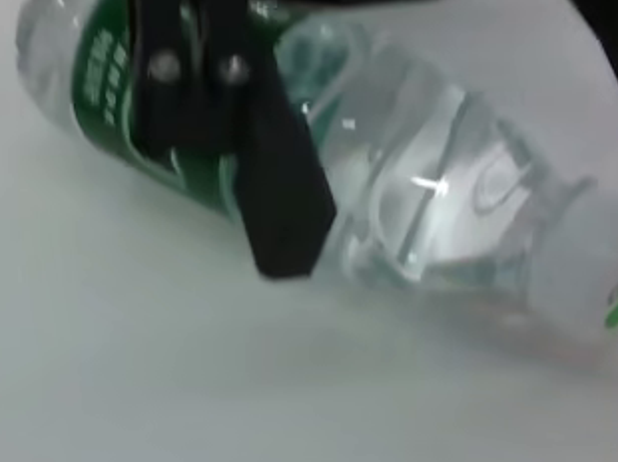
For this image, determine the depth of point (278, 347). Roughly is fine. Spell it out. twelve inches
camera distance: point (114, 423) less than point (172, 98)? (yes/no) no
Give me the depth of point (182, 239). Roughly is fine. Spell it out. thirteen inches
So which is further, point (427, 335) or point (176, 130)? point (427, 335)
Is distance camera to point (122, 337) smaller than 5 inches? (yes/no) no
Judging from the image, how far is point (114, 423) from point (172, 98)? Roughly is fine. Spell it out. five inches
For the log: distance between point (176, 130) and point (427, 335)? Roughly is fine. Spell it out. five inches
